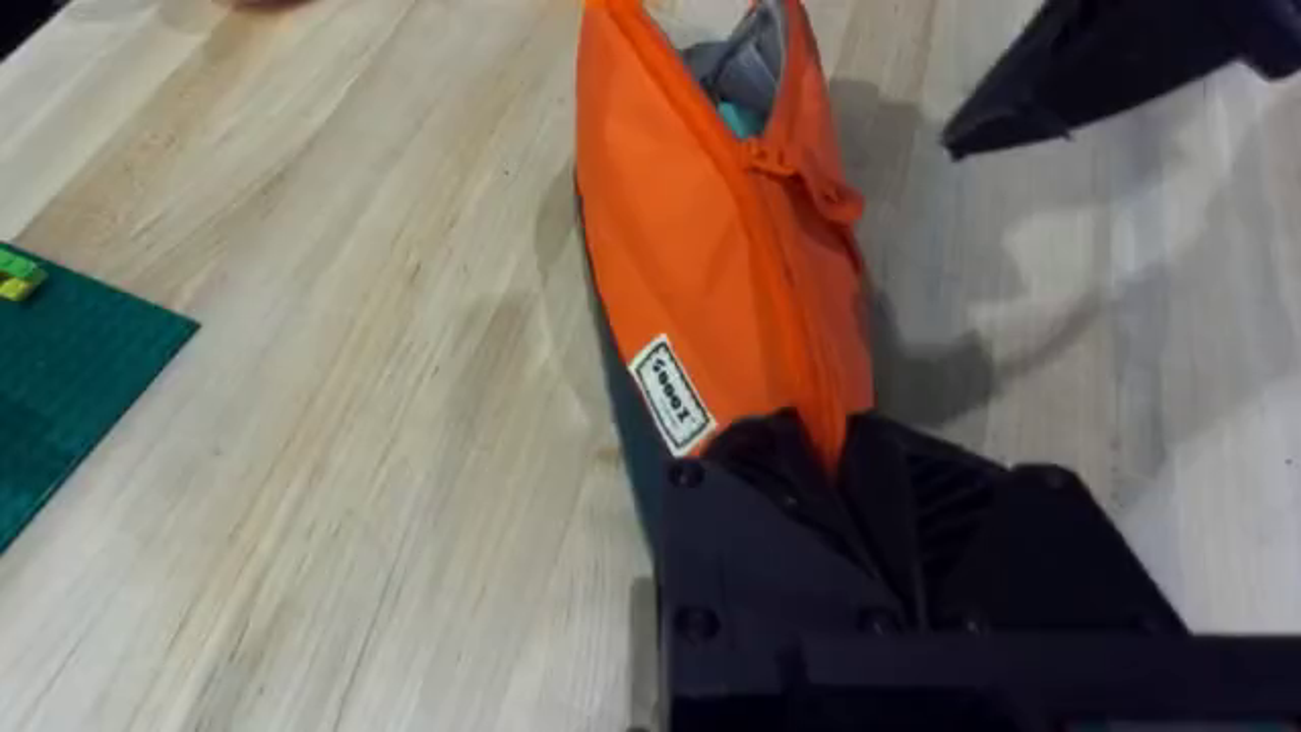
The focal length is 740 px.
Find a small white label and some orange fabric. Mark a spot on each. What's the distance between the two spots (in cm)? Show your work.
Small white label: pixel (684, 419), depth ~ 22.5 cm
Orange fabric: pixel (720, 214), depth ~ 21.5 cm
Gap in the image plane ~ 6.1 cm
Depth gap = 22.5 - 21.5 = 1.0 cm
Straight-line distance = sqrt(gap in the image plane**2 + depth gap**2) = sqrt(6.1**2 + 1.0**2) = 6.2 cm
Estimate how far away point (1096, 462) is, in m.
0.273
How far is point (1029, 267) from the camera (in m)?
0.318
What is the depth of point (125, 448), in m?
0.272
